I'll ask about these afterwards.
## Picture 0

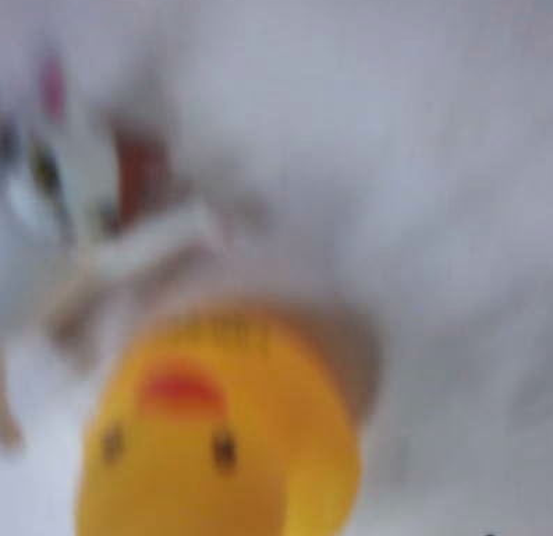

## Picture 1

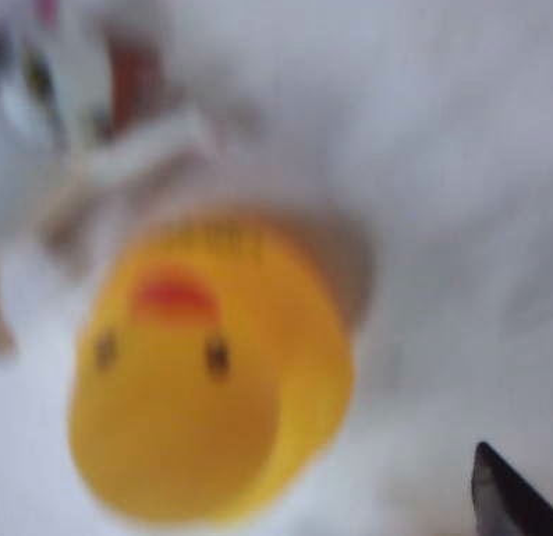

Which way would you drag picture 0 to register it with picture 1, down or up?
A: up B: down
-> A
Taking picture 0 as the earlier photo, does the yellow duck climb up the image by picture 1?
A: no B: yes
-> B
